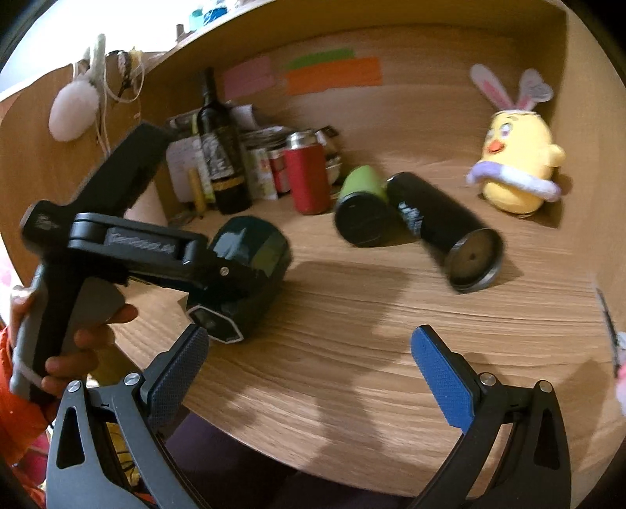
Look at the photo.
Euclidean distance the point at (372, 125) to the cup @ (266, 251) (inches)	15
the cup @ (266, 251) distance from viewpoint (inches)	7
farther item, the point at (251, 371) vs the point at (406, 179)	point at (406, 179)
